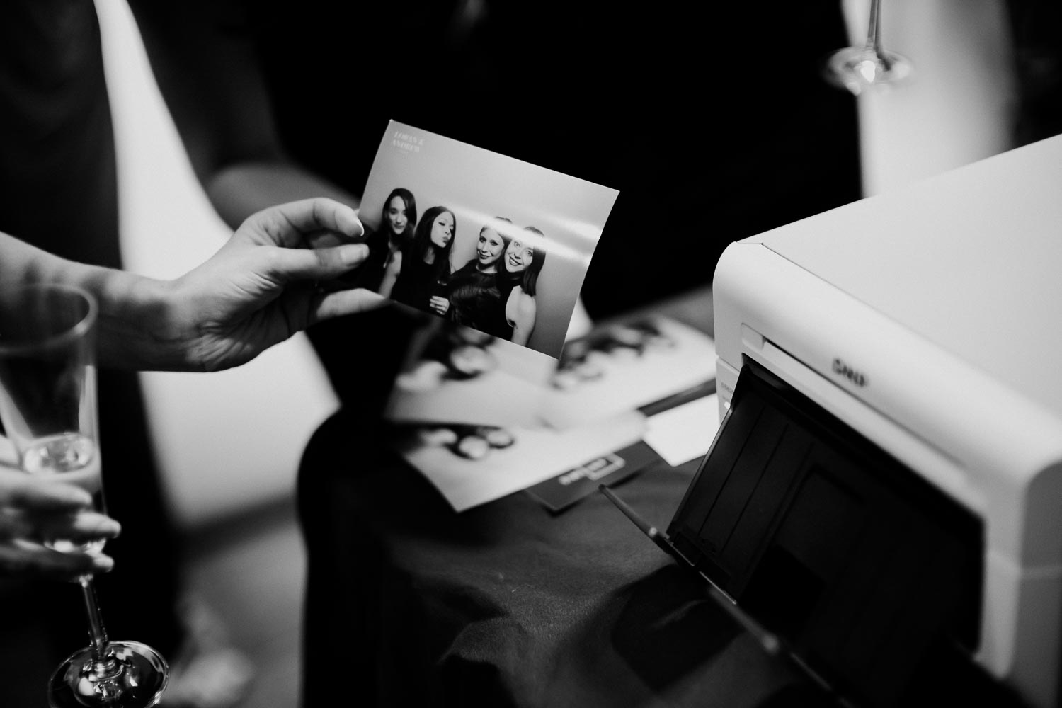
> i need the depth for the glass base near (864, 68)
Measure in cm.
approximately 106.8 cm
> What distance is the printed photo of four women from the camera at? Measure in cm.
approximately 84.7 cm
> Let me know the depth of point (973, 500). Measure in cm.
approximately 67.5 cm
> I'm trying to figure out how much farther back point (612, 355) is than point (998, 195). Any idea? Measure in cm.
approximately 19.7 cm
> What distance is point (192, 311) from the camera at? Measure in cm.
approximately 90.1 cm
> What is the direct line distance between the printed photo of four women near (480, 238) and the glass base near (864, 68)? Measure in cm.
approximately 38.6 cm
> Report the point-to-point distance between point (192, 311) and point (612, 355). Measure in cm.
approximately 28.7 cm
